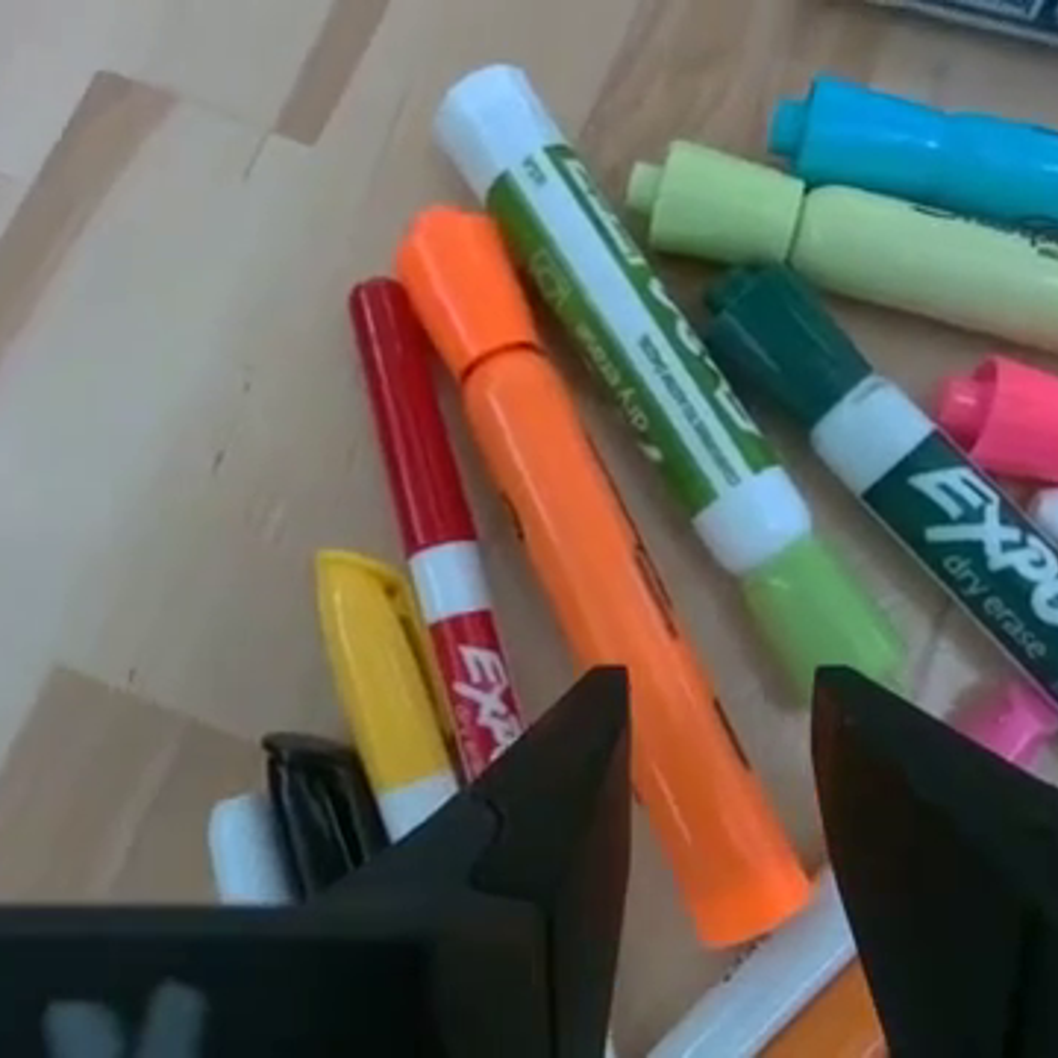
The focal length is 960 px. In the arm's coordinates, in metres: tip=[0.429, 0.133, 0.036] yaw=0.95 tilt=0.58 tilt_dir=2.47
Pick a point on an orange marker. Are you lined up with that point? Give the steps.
Orange marker: pixel (583, 559)
Spot straight below the gripper: (691, 708)
Gap right in the image ~ -0.016 m
Gap up in the image ~ 0.023 m
Image right, in the arm's axes = (cos(yaw), sin(yaw)) = (cos(0.95), sin(0.95)) = (0.582, 0.813)
Image up, in the arm's axes = (-sin(yaw), cos(yaw)) = (-0.813, 0.582)
Move = gap right * image right + gap up * image up = -0.016 * (0.582, 0.813) + 0.023 * (-0.813, 0.582) = (-0.028, 0.000) m
Goal = tip + move = (0.429, 0.133) + (-0.028, 0.000) = (0.401, 0.133) m
Distance to move = sqrt((-0.028)**2 + 0.000**2) = 0.028 m
Lined up (within 0.02 m)? 0.028 >= 0.02, so no
